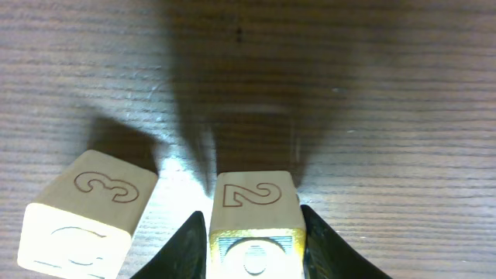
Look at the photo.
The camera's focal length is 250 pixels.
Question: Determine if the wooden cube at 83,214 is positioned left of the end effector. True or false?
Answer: true

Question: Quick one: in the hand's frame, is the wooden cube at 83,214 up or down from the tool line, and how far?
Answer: Nudge it 2.1 cm up.

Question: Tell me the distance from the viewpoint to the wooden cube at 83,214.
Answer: The camera is 7.2 cm from the wooden cube at 83,214.

